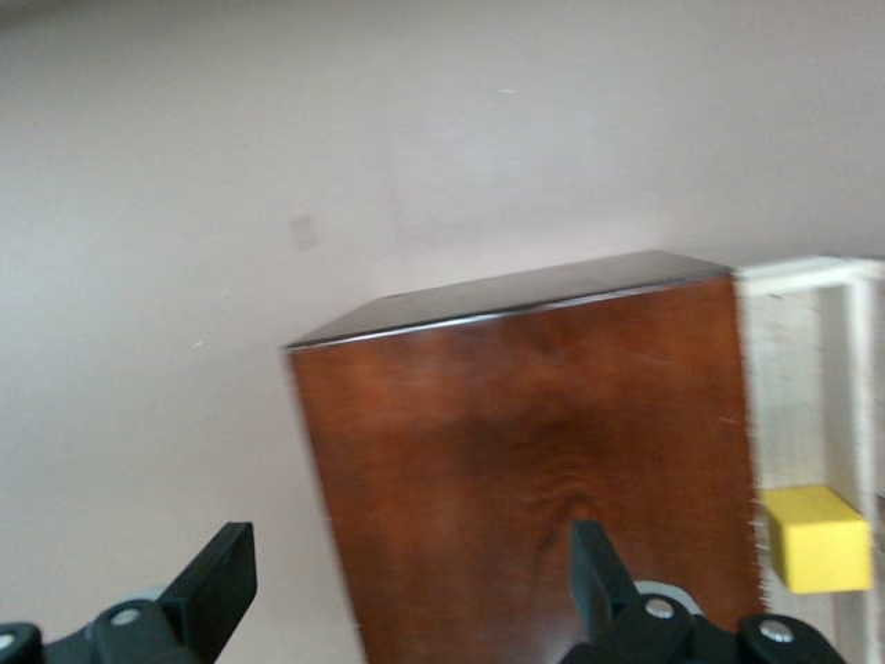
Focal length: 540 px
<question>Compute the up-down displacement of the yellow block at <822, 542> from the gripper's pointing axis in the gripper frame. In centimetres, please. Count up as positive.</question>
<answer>-9.0</answer>
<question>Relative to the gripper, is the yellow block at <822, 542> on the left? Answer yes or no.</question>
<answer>no</answer>
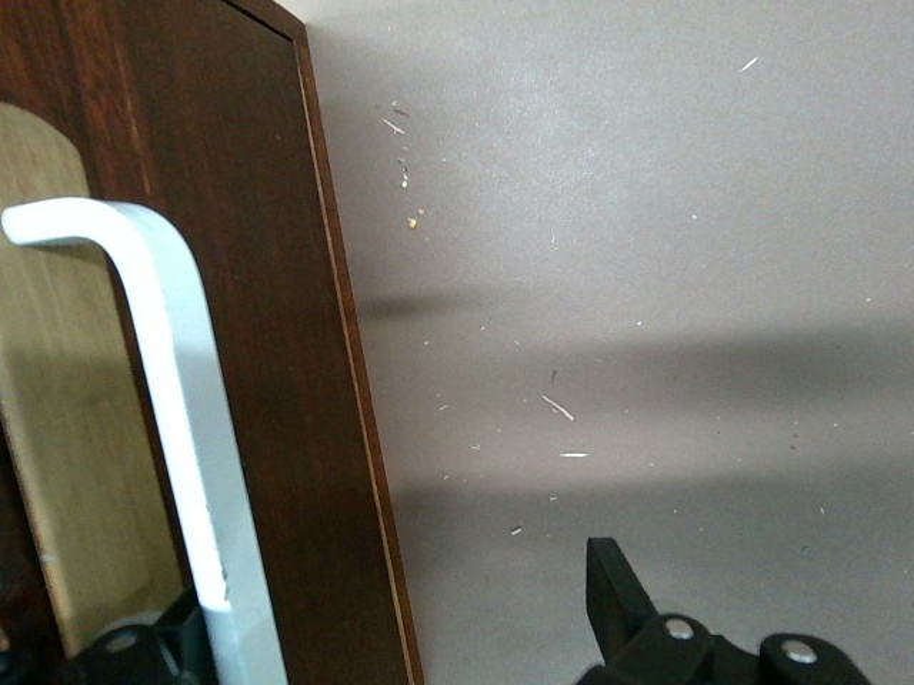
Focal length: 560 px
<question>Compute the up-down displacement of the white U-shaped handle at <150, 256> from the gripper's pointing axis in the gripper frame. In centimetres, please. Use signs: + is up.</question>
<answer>+8.5</answer>
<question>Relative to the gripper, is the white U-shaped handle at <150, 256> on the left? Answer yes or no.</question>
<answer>yes</answer>
